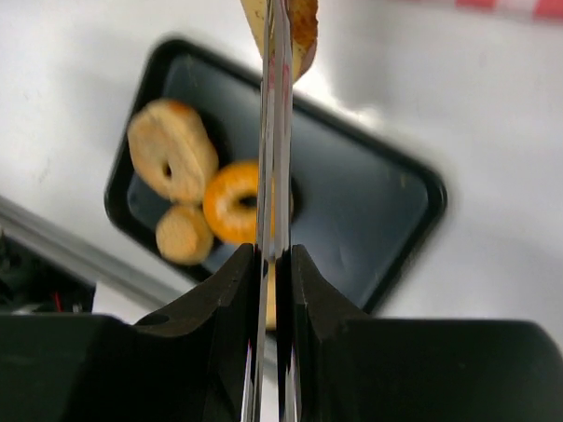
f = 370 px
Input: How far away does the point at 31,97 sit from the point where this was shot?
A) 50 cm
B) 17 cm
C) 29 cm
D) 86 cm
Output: A) 50 cm
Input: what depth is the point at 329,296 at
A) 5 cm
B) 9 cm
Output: B) 9 cm
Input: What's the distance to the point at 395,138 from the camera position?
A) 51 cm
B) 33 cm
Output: B) 33 cm
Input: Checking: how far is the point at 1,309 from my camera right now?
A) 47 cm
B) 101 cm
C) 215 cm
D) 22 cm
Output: A) 47 cm
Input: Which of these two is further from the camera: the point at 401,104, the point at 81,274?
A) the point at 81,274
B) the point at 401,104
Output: A) the point at 81,274
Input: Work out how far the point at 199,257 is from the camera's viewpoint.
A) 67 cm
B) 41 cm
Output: B) 41 cm
